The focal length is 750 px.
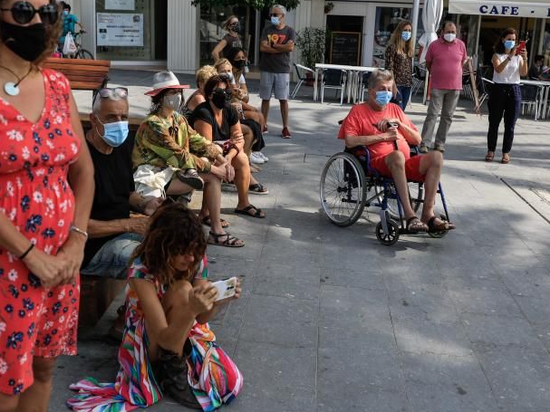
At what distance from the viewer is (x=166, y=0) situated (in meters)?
20.7

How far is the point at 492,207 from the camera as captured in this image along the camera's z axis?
713 cm

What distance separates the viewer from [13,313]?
80.4 inches

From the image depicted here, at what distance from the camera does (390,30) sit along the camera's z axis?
19.4 meters

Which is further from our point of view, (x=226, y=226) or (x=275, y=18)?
(x=275, y=18)

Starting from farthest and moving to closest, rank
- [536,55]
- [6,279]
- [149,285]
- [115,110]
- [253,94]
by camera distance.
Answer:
[536,55] → [253,94] → [115,110] → [149,285] → [6,279]

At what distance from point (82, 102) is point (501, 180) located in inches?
278

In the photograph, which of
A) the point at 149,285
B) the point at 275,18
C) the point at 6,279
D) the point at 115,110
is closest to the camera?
the point at 6,279

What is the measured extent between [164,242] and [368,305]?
1.90m

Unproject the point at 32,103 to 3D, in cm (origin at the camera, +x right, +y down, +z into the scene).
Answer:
(-68, -28, 207)

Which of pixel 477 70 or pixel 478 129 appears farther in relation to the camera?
pixel 477 70

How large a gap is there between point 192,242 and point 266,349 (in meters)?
1.06

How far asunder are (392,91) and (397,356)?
272cm

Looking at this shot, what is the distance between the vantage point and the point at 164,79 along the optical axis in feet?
17.3

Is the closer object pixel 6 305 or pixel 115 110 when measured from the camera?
pixel 6 305

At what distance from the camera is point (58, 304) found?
87.4 inches

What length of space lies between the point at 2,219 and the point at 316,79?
13111mm

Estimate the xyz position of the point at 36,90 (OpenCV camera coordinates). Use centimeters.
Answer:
(-68, -33, 211)

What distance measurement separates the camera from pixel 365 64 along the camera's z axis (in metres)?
19.5

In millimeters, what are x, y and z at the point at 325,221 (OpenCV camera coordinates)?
(424, 131, 6322)

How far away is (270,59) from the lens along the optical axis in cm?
1026

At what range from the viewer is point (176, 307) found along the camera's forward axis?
3.14 meters

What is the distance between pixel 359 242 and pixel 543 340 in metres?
1.87
